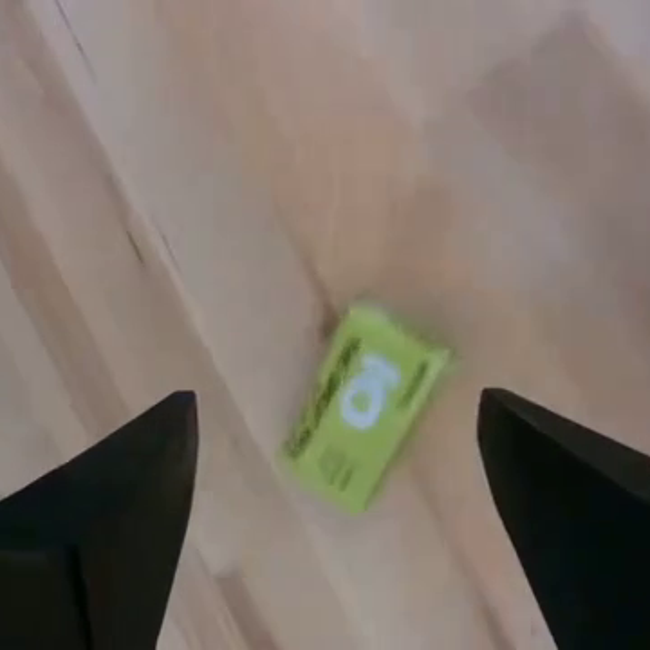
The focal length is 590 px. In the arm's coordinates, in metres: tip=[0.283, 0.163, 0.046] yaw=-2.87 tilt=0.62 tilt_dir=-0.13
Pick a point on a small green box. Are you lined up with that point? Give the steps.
Small green box: pixel (365, 405)
Spot straight below the gripper: (430, 380)
Gap right in the image ≈ -0.017 m
Gap up in the image ≈ -0.008 m
Image right, in the arm's axes = (cos(yaw), sin(yaw)) = (cos(-2.87), sin(-2.87)) = (-0.963, -0.268)
Image up, in the arm's axes = (-sin(yaw), cos(yaw)) = (0.268, -0.963)
Move = gap right * image right + gap up * image up = -0.017 * (-0.963, -0.268) + (-0.008) * (0.268, -0.963) = (0.014, 0.012) m
New position = tip + move = (0.283, 0.163) + (0.014, 0.012) = (0.297, 0.175) m
Length of the move = sqrt(0.014^2 + 0.012^2) = 0.018 m
Lined up (within 0.02 m)? 0.018 < 0.02, so yes
